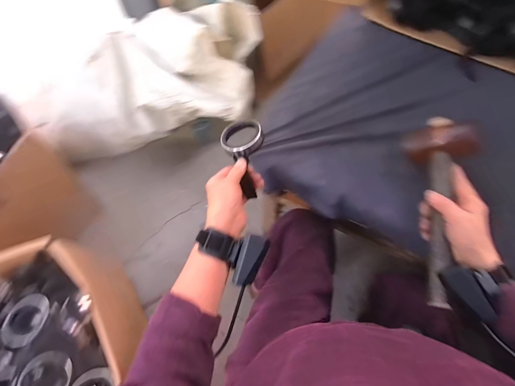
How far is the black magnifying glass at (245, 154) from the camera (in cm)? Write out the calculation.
Edge pixels: (225, 127), (256, 197)
Actual size parallel to the image plane: about 12.7 cm
Size in the image = sqrt((256 - 225)^2 + (197 - 127)^2) = 77 px
Focal length: about 280 px
Depth = focal length * actual size / size in the image = 280 * 12.7 / 77 = 46.2 cm
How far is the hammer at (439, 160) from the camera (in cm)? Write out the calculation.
Edge pixels: (461, 124), (429, 305)
Actual size parallel to the image plane: about 27.4 cm
Size in the image = sqrt((461 - 429)^2 + (305 - 124)^2) = 184 px
Depth = focal length * actual size / size in the image = 280 * 27.4 / 184 = 41.7 cm
